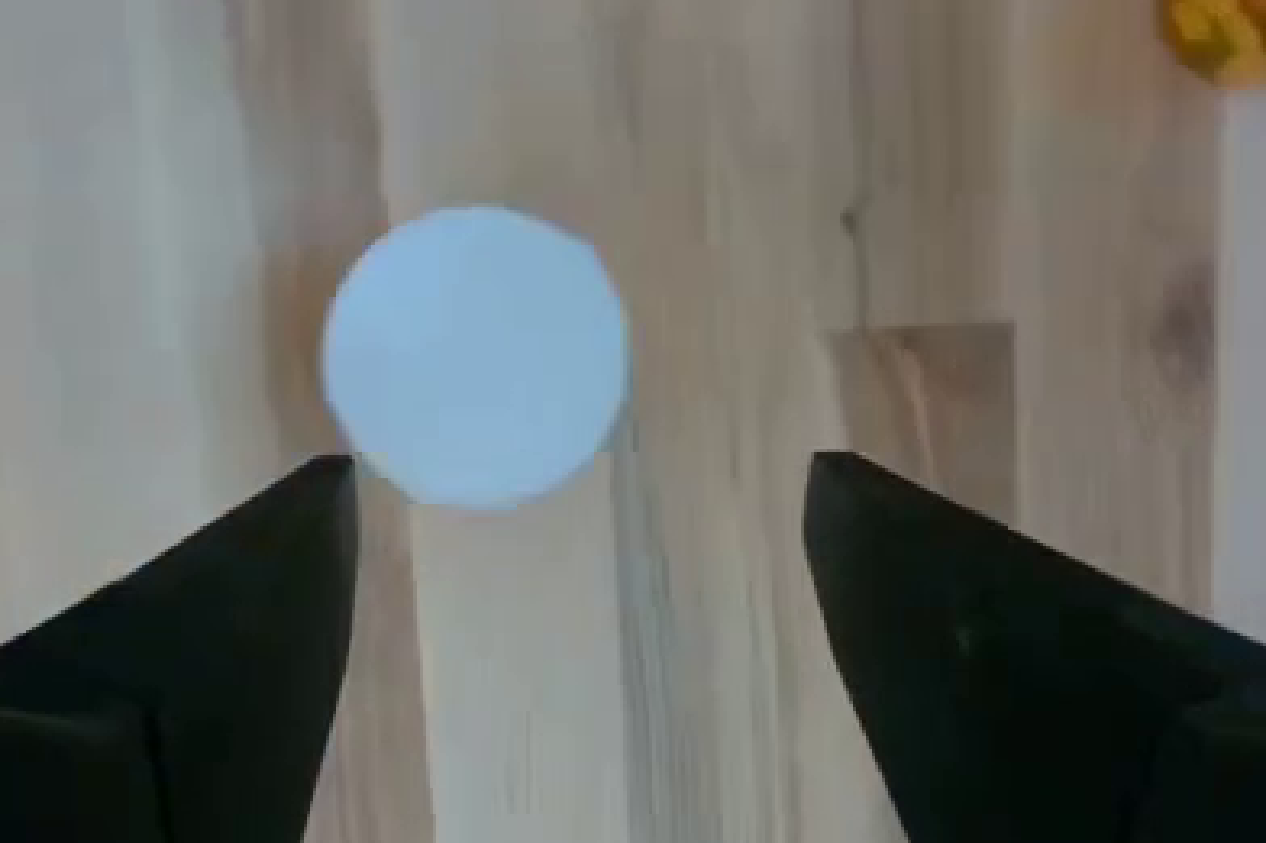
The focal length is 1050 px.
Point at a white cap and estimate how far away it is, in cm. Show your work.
Position in the image: (473, 363)
Edges: (324, 358), (628, 358)
Apparent size = 628 - 324 = 304 px
Actual size ~ 4.4 cm
Distance from the camera = focal length * actual size / apparent size = 1050 * 4.4 / 304 = 15.2 cm
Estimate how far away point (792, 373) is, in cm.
22.2
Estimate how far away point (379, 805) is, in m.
0.23
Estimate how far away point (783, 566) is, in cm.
22.7
